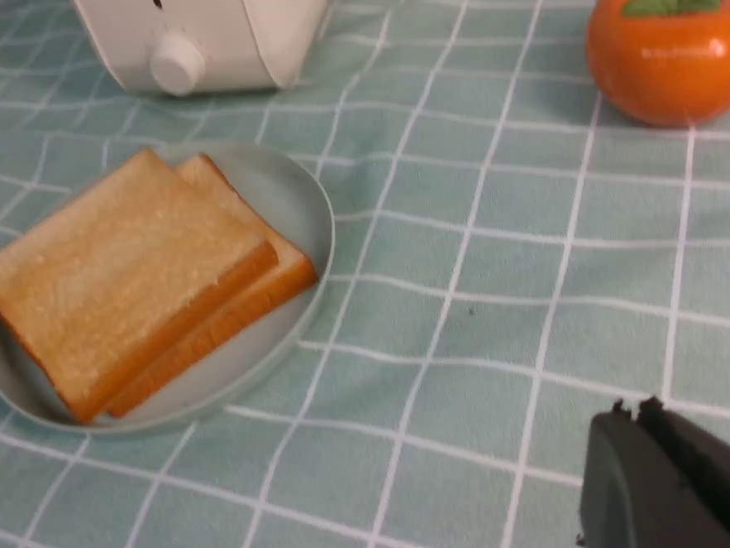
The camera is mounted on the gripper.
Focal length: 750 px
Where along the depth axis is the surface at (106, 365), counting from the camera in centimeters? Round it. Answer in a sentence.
As far as I can tell, the surface at (106, 365) is 33 cm from the camera.
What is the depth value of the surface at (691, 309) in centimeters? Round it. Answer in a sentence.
The surface at (691, 309) is at a depth of 32 cm.
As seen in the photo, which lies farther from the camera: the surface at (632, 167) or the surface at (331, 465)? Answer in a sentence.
Of the surface at (632, 167) and the surface at (331, 465), the camera is farther from the surface at (632, 167).
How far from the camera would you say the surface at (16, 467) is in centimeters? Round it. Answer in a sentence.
The camera's distance to the surface at (16, 467) comes out to 34 cm.
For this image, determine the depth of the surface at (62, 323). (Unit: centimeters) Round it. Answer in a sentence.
The depth of the surface at (62, 323) is 35 cm.
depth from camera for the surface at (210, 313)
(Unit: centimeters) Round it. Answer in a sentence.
The depth at the surface at (210, 313) is 35 cm.
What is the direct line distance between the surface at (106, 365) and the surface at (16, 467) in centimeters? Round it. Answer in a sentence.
A straight line from the surface at (106, 365) to the surface at (16, 467) would be 7 cm long.
